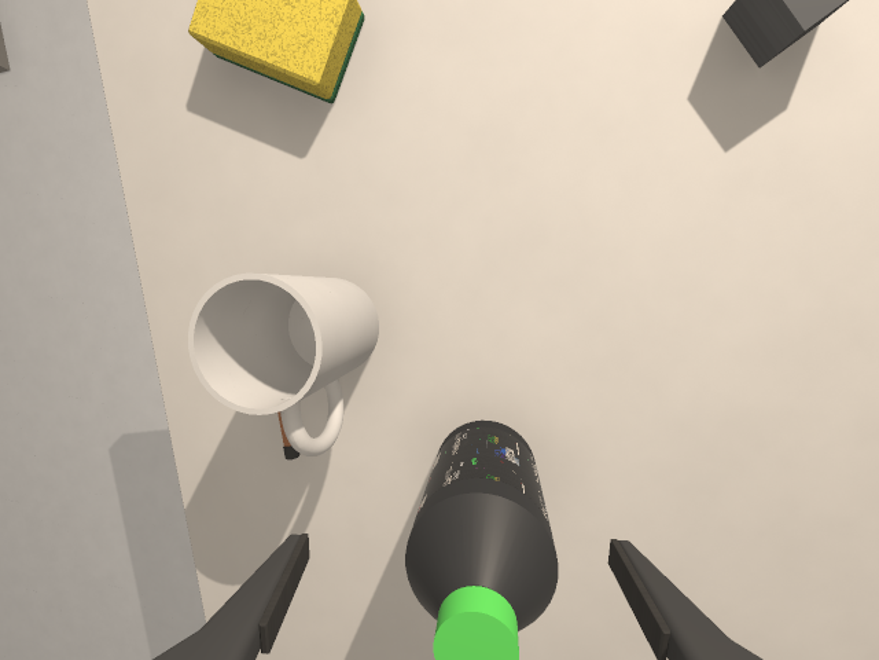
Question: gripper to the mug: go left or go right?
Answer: left

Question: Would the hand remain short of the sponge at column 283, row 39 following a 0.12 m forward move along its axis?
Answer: yes

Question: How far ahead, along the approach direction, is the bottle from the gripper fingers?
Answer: approx. 0.063 m

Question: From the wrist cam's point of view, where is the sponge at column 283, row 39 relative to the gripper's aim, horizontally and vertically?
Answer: 0.101 m left; 0.192 m up

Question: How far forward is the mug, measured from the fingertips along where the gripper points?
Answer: approx. 0.184 m

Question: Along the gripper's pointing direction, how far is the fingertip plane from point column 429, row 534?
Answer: approx. 0.075 m

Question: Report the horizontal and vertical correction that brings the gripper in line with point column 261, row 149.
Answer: 0.130 m left; 0.135 m up

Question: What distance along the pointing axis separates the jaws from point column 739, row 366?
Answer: approx. 0.174 m

